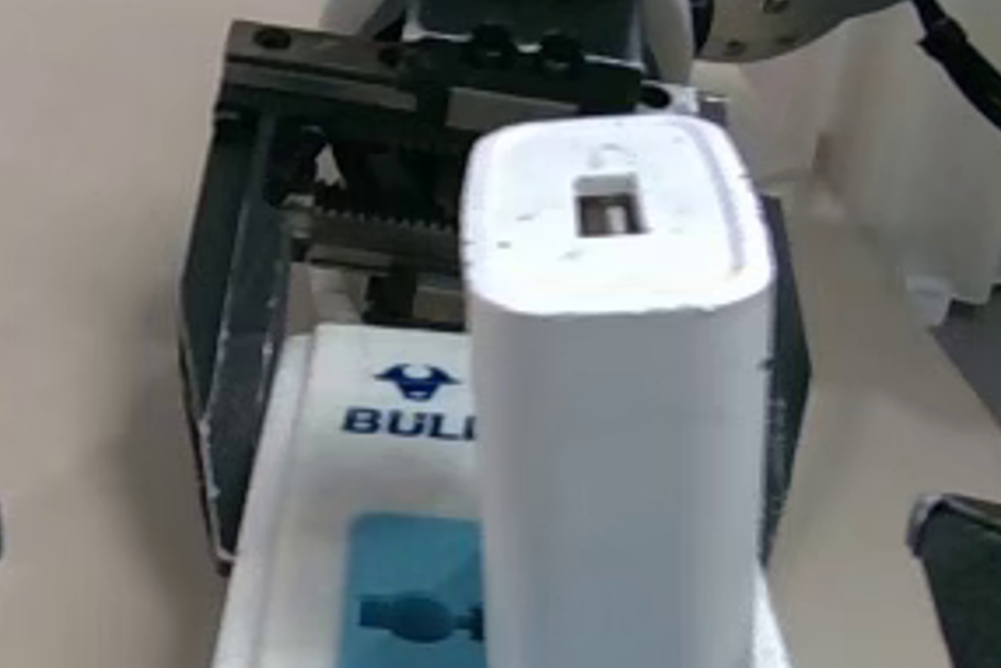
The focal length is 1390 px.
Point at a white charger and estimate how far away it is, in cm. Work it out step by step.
Position in the image: (610, 435)
Edges: (477, 452), (763, 434)
Span in pixels = √((763 - 477)² + (452 - 434)²) = 287 px
Physical span ≈ 2.1 cm
Distance = focal length × physical span / span in pixels = 1390 × 2.1 / 287 = 10.2 cm
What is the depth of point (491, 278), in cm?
10.2
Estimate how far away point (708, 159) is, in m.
0.113
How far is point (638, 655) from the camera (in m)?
0.113
